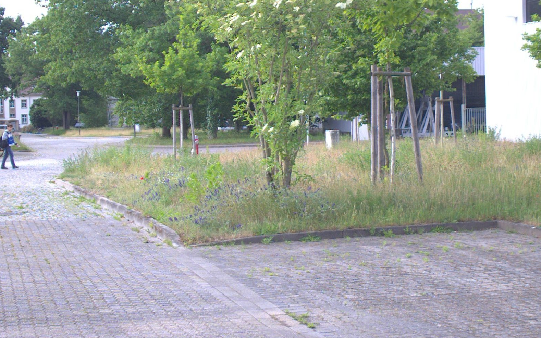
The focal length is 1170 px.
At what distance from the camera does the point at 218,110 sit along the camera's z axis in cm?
7586

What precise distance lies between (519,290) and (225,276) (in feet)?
10.3

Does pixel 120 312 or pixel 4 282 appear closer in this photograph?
pixel 120 312

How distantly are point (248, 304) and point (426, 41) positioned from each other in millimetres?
11862

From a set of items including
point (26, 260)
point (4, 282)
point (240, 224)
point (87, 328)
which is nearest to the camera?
point (87, 328)

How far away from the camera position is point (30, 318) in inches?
391

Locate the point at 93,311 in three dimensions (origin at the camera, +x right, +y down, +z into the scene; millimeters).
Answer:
(-1564, 1252, 10338)

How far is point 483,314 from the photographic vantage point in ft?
31.8

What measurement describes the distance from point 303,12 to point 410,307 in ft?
17.5

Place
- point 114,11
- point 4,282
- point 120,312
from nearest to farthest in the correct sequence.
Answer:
point 120,312
point 4,282
point 114,11

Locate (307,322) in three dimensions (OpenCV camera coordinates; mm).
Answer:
(305, 1273, 9804)

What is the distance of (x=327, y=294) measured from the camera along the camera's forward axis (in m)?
11.1

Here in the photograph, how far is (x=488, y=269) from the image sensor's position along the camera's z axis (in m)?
12.2

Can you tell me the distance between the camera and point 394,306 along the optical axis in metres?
10.3

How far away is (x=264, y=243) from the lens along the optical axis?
48.4 ft

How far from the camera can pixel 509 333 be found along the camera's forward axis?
8.91 m

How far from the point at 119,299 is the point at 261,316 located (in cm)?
158

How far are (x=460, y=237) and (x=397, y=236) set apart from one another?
2.73ft

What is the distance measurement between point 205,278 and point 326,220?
3.56m

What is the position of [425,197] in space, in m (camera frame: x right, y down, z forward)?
(2.13, 0.39, 16.19)

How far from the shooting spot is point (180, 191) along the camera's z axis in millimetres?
19050

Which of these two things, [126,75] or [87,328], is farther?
[126,75]

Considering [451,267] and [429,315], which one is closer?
[429,315]
